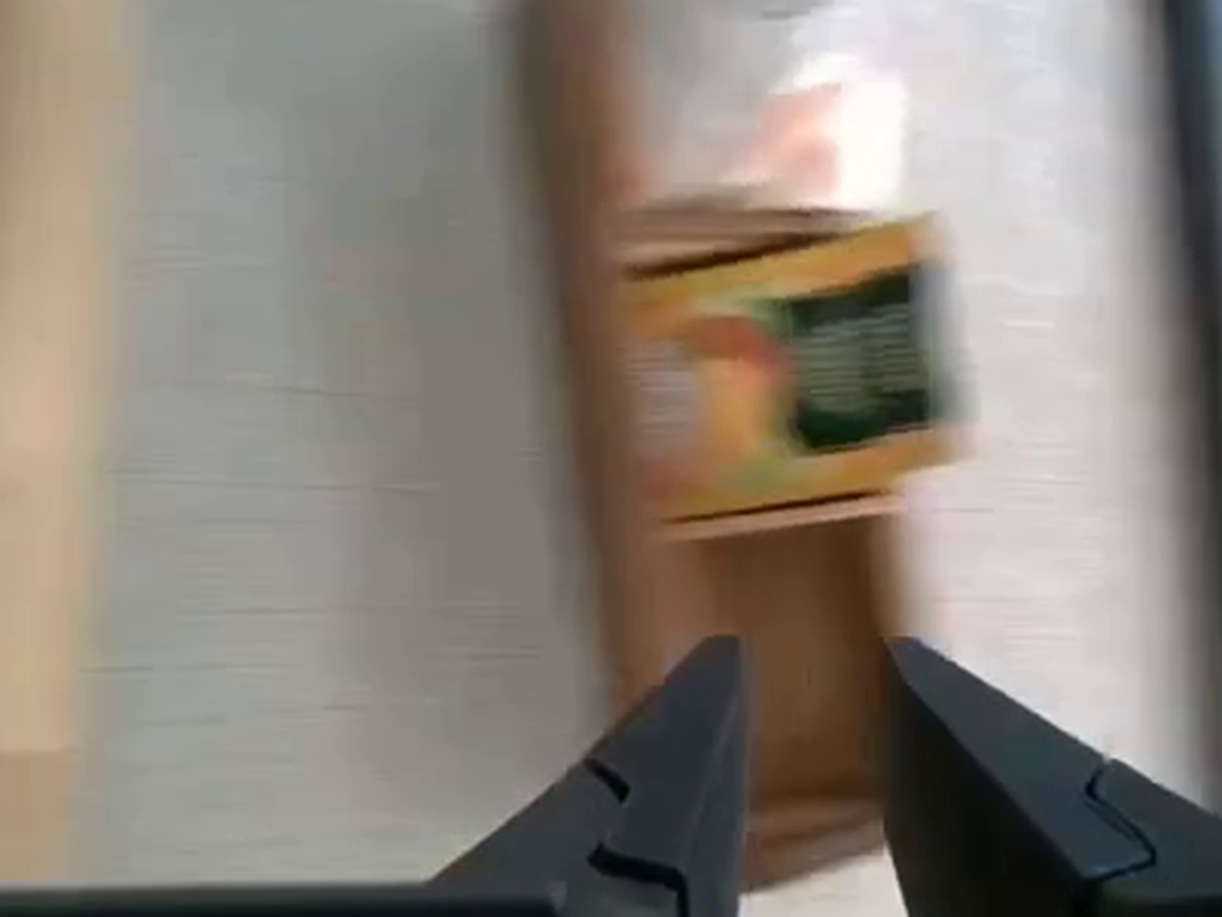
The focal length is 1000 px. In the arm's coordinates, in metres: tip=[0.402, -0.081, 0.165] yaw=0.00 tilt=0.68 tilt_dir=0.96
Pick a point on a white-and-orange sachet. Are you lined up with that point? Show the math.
White-and-orange sachet: at (830, 144)
Where the gripper would land, going straight down: (504, 681)
Error right in the image ≈ 0.058 m
Error up in the image ≈ 0.128 m
Image right, in the arm's axes = (cos(yaw), sin(yaw)) = (cos(0.00), sin(0.00)) = (1.000, 0.000)
Image up, in the arm's axes = (-sin(yaw), cos(yaw)) = (0.000, 1.000)
Move = error right × image right + error up × image up = 0.058 × (1.000, 0.000) + 0.128 × (0.000, 1.000) = (0.058, 0.128) m
Goal = tip + move = (0.402, -0.081) + (0.058, 0.128) = (0.460, 0.047) m
Length of the move = √(0.058² + 0.128²) = 0.141 m
Lined up (within 0.02 m)? 0.141 ≥ 0.02, so no
